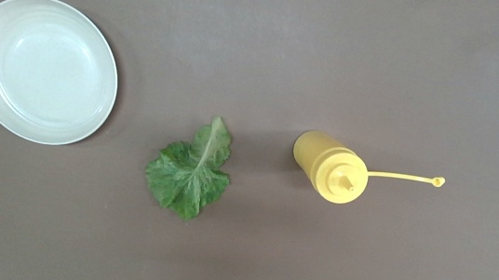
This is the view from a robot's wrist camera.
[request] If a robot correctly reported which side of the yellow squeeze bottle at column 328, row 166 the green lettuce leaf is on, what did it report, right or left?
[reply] Left
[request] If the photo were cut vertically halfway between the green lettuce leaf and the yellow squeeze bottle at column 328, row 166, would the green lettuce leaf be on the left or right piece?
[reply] Left
